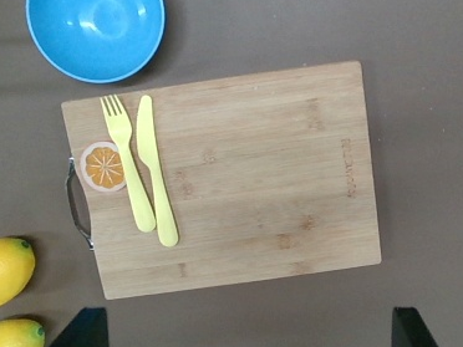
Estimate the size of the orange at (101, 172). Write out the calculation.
Actual size ≈ 5.4 cm
Edges: (95, 144), (106, 191)
Size in the image = √((106 − 95)² + (191 − 144)²) = 48 px
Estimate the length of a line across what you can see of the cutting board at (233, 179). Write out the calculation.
Actual size ≈ 32.1 cm
Edges: (86, 199), (370, 162)
Size in the image = √((370 − 86)² + (199 − 162)²) = 286 px
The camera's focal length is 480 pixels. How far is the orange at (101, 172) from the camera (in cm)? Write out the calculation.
Depth = focal length × actual size / size in the image = 480 × 5.4 / 48 = 54.0 cm
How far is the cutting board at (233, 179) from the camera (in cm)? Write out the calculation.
Depth = focal length × actual size / size in the image = 480 × 32.1 / 286 = 53.9 cm
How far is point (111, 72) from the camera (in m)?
0.49
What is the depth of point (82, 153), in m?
0.53
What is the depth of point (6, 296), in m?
0.53
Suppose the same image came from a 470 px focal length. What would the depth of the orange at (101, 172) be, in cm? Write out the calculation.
Depth = focal length × actual size / size in the image = 470 × 5.4 / 48 = 52.9 cm
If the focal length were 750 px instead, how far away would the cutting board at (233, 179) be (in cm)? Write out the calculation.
Depth = focal length × actual size / size in the image = 750 × 32.1 / 286 = 84.2 cm
